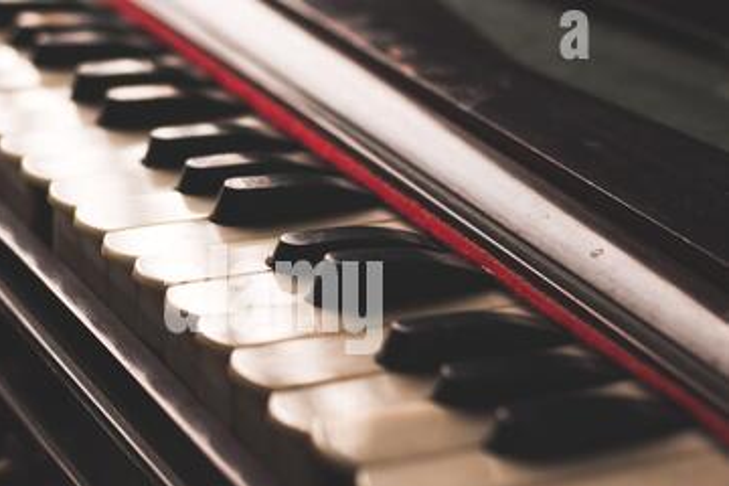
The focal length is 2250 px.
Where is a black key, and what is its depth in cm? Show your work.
Position in the image: (580, 426)
Edges: (489, 438), (681, 414)
Size in pixels = √((681 - 489)² + (438 - 414)²) = 193 px
Real size ≈ 6.7 cm
Depth = focal length · real size / size in pixels = 2250 · 6.7 / 193 = 78.1 cm
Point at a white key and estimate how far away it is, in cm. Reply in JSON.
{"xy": [478, 480], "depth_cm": 75.3}
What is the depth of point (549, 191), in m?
0.944
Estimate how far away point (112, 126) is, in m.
1.080
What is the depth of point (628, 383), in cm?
81.6
